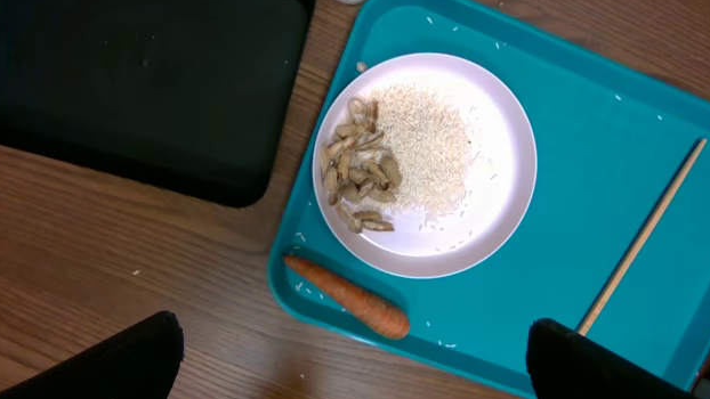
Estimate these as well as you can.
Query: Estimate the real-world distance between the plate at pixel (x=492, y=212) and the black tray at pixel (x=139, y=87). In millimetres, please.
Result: 322 millimetres
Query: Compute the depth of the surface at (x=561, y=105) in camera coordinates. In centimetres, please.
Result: 32.3 centimetres
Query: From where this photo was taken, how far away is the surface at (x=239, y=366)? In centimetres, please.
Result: 34.8 centimetres
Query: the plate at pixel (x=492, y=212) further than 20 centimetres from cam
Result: yes
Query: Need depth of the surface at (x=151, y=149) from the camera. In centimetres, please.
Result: 31.9 centimetres
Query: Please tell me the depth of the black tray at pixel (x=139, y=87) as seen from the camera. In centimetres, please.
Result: 31.2 centimetres
